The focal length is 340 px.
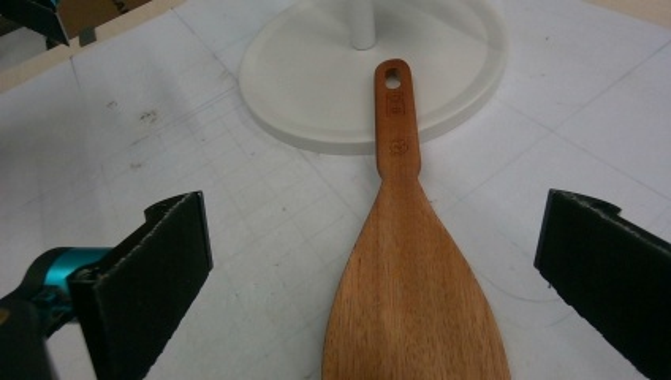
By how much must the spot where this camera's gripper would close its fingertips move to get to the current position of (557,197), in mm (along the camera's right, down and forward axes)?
(46, -6, -29)

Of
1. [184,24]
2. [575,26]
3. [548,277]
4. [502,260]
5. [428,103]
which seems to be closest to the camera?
[548,277]

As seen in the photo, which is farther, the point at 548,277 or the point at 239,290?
the point at 239,290

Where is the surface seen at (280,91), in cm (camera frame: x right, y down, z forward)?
(-4.0, -7.4, 25.5)

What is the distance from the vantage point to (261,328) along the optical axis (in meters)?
0.169

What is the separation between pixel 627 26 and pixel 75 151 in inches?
16.92

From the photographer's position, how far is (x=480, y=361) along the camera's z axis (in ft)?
0.444

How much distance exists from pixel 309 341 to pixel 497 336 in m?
0.082

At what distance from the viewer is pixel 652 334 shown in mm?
63

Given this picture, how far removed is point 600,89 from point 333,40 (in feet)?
0.627

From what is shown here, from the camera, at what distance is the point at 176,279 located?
0.077m

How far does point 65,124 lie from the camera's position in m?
0.302

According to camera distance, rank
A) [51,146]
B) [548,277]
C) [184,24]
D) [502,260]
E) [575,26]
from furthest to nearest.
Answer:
[184,24] → [51,146] → [575,26] → [502,260] → [548,277]

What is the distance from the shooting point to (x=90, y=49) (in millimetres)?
379

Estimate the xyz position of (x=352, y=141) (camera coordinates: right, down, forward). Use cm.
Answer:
(1.1, -3.0, 21.4)

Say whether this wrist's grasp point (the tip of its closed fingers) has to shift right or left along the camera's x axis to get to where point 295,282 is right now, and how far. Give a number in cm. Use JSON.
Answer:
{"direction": "left", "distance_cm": 3.0}

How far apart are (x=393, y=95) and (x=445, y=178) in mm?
62

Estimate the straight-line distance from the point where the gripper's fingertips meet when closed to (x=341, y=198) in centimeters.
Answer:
9.2

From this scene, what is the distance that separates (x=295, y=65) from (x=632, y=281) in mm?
252

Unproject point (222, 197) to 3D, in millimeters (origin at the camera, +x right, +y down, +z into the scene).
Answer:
(-73, 5, 222)

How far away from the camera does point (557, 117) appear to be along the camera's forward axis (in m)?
0.209

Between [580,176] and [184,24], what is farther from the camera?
[184,24]

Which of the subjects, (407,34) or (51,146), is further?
(51,146)

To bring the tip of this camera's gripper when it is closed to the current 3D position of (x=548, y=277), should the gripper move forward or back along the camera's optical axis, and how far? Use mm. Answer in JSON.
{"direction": "back", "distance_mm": 24}

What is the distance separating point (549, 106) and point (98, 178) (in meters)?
0.316

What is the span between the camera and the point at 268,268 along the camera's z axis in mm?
187

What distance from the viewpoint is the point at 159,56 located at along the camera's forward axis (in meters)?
0.340
